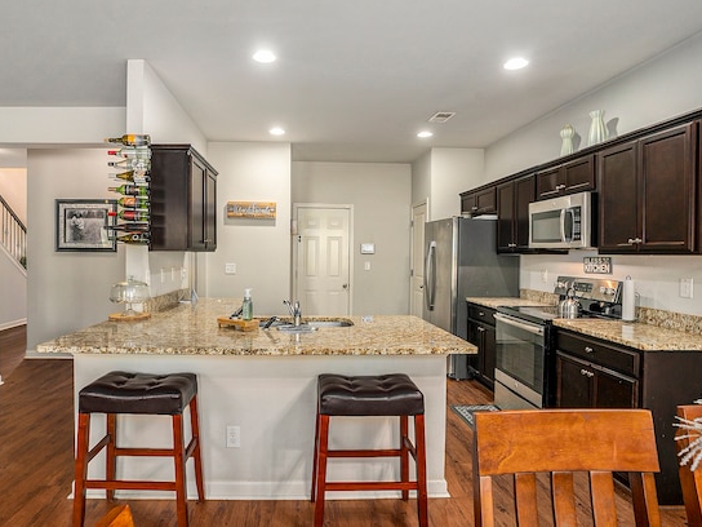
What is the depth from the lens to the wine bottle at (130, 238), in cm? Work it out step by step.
Edge pixels: (116, 237), (149, 238)
True size across the view ≈ 22.0 cm
Size in the image = sqrt((149 - 116)^2 + (238 - 237)^2) = 33 px
Focal length ≈ 470 px
Depth = focal length * true size / size in the image = 470 * 22.0 / 33 = 313.3 cm
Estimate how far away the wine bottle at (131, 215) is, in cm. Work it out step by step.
Edge pixels: (107, 215), (149, 216)
True size across the view ≈ 27.4 cm
Size in the image = sqrt((149 - 107)^2 + (216 - 215)^2) = 42 px
Depth = focal length * true size / size in the image = 470 * 27.4 / 42 = 306.6 cm
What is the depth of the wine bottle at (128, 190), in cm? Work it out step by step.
Edge pixels: (107, 190), (149, 190)
True size across the view ≈ 27.4 cm
Size in the image = 149 - 107 = 42 px
Depth = focal length * true size / size in the image = 470 * 27.4 / 42 = 306.6 cm
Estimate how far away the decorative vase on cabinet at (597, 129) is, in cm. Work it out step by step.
Edge pixels: (600, 109), (597, 144)
True size across the view ≈ 25.3 cm
Size in the image = sqrt((600 - 597)^2 + (144 - 109)^2) = 35 px
Depth = focal length * true size / size in the image = 470 * 25.3 / 35 = 339.7 cm
